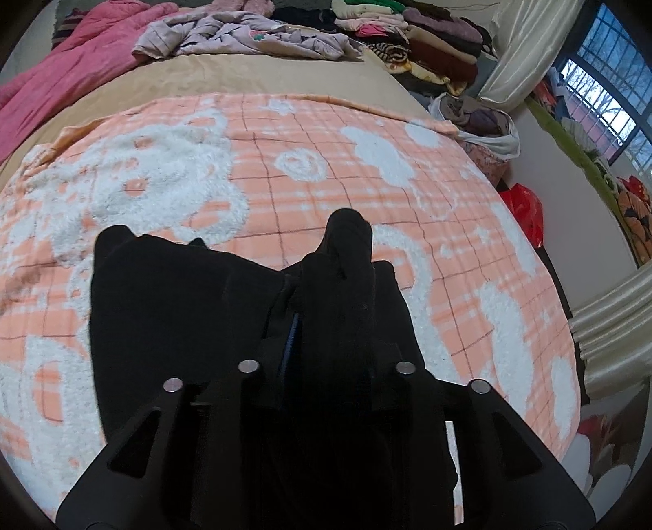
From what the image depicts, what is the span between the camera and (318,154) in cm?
29.7

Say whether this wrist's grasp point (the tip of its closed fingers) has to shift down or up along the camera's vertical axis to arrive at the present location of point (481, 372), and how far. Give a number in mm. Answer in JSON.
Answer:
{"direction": "down", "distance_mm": 75}

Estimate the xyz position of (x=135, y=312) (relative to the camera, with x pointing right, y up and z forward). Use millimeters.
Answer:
(-142, -39, 145)

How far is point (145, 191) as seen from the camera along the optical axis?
0.666 feet

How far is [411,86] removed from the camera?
43.94 inches

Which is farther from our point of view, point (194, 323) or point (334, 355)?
point (194, 323)

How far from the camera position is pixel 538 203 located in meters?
0.977

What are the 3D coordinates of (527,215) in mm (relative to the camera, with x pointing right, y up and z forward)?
(1016, 224, 945)

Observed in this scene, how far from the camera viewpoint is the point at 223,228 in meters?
0.208

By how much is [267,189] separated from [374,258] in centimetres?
12.6

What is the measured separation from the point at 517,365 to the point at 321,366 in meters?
0.263

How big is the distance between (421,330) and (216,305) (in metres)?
0.168

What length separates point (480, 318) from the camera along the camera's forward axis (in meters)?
0.228

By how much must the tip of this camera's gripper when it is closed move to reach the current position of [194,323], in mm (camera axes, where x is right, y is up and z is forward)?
(-91, -9, 23)

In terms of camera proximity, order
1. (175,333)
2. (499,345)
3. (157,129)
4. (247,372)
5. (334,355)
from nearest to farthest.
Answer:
(247,372), (334,355), (175,333), (499,345), (157,129)

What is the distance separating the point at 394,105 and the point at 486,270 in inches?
16.46

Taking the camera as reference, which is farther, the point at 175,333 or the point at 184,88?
the point at 184,88

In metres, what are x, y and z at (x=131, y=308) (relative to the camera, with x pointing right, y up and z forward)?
(-0.147, -0.036, 0.145)

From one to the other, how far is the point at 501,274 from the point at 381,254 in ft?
0.608

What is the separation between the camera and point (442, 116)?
1.025 metres

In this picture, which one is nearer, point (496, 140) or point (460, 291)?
point (460, 291)

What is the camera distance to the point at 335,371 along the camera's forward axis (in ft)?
0.314

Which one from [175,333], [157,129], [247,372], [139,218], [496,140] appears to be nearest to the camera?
[247,372]

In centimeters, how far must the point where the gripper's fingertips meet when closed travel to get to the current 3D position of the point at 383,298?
7.1

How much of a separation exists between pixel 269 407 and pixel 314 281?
0.060 meters

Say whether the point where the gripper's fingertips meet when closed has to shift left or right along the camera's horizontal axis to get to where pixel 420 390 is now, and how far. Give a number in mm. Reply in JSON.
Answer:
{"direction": "right", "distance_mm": 28}

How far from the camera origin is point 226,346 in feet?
0.491
